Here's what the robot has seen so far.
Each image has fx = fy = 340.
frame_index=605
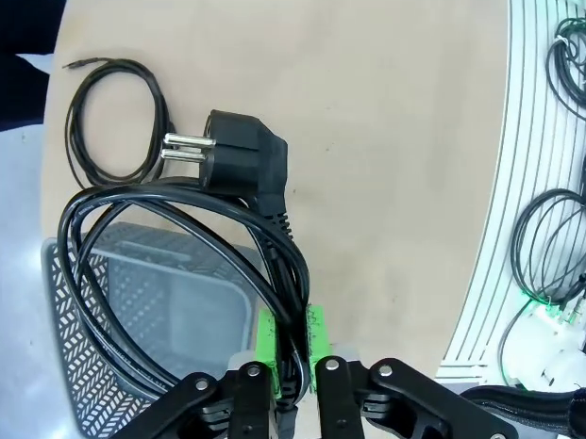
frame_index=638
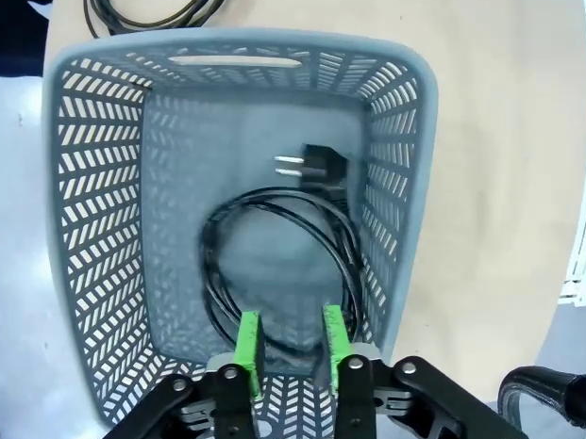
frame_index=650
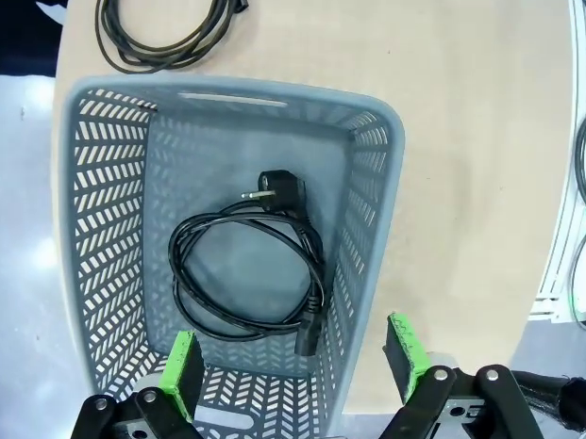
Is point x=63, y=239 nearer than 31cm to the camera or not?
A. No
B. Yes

B. Yes

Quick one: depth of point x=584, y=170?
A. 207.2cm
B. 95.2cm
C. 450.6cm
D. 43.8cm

D. 43.8cm

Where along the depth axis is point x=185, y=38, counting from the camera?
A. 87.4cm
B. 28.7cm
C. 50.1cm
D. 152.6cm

B. 28.7cm

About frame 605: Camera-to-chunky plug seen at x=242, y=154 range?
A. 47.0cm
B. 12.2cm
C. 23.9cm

B. 12.2cm

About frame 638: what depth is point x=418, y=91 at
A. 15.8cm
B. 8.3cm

A. 15.8cm

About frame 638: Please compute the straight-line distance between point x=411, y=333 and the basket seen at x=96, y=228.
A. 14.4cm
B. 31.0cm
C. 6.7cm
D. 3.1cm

B. 31.0cm

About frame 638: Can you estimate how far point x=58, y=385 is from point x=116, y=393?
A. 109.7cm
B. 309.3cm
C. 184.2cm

C. 184.2cm

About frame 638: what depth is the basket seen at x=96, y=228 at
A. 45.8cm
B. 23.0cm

B. 23.0cm

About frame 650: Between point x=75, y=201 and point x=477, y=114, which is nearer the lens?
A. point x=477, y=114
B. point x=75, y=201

B. point x=75, y=201

